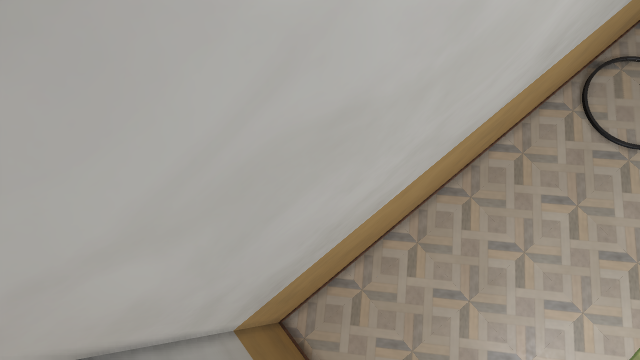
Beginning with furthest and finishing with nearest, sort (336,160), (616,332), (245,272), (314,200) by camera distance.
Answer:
(616,332), (245,272), (314,200), (336,160)

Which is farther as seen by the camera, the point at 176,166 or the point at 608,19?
the point at 608,19

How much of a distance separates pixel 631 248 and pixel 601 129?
66.7 centimetres

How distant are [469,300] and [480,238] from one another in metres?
0.339

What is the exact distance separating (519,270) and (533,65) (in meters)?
1.337

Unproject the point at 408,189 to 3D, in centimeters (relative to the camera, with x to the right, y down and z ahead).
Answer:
(34.0, 3.7, 170.4)

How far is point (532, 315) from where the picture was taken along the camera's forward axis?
2294 millimetres

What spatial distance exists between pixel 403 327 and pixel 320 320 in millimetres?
440

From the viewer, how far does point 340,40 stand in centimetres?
46.7

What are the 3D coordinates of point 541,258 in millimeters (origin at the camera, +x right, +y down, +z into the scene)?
(1182, 419, 2366)

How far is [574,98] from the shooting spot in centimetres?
259.4

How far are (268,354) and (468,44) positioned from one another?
1.398 metres

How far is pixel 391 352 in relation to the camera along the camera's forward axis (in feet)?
7.568

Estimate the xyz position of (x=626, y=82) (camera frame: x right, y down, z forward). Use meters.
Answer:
(1.791, -0.570, 2.591)

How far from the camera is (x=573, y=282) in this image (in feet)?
7.608

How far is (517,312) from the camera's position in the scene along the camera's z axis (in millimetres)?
2304

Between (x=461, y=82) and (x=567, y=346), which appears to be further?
(x=567, y=346)

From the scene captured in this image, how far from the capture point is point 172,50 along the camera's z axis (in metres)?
0.318

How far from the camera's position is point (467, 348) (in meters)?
2.279

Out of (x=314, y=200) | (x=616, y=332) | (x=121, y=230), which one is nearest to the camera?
(x=121, y=230)

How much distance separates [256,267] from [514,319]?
179.4 cm

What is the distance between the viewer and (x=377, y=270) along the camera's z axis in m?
2.427

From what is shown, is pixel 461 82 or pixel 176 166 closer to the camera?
pixel 176 166
